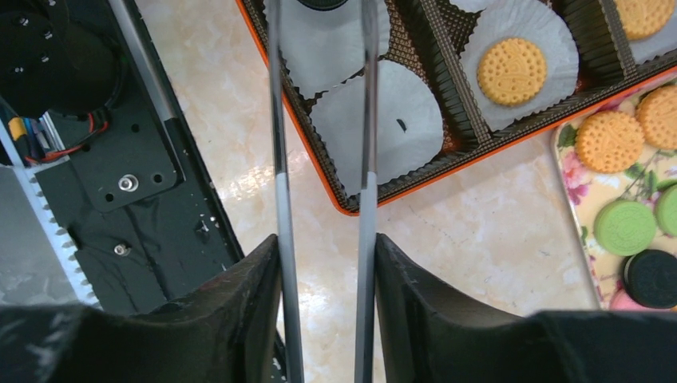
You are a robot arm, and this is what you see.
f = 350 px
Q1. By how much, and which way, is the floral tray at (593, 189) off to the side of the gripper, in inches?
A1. Around 8.2 in right.

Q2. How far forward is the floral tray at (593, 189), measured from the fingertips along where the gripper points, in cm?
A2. About 9.7 cm along the axis.

